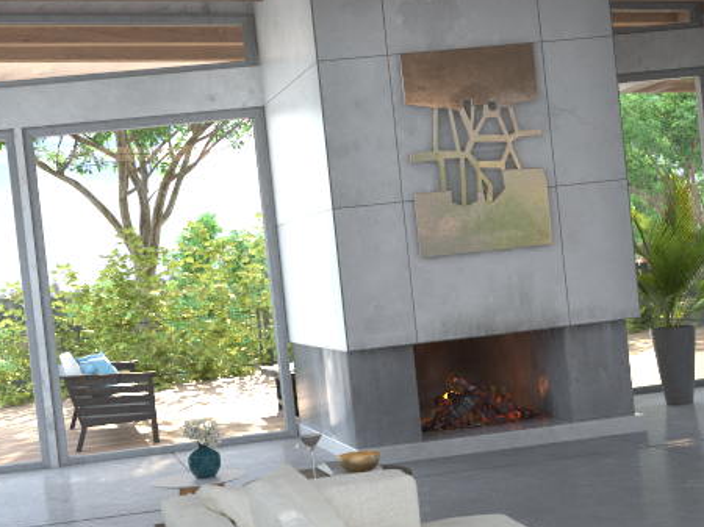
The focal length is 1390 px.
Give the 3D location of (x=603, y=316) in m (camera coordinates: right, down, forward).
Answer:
(1.68, 0.36, 9.54)

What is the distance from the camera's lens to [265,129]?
11246mm

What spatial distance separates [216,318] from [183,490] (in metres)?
5.63

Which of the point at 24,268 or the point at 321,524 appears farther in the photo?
the point at 24,268

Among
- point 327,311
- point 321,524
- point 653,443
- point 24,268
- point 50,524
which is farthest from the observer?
point 24,268

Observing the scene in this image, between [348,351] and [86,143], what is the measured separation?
10.2ft

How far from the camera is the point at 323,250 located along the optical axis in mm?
9552

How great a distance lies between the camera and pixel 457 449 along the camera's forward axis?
9.29 meters

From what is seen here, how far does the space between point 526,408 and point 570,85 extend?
229 cm

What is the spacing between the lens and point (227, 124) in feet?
36.6

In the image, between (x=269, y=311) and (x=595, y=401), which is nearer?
(x=595, y=401)

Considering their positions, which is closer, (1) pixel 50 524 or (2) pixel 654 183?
(1) pixel 50 524

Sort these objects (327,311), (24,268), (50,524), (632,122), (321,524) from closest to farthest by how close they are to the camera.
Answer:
(321,524) < (50,524) < (327,311) < (24,268) < (632,122)

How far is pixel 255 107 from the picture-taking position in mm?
11176

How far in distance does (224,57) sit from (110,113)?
40.8 inches

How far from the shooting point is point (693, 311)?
1088 cm

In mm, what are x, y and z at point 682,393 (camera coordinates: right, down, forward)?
(2510, 995, 10809)

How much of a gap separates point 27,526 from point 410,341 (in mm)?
2799

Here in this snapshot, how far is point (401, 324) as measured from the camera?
30.2 ft

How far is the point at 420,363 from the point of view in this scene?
449 inches

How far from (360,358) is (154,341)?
2.35 meters

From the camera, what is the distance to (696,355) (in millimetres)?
12020

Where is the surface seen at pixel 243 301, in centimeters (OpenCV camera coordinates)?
(-88, 30, 1115)
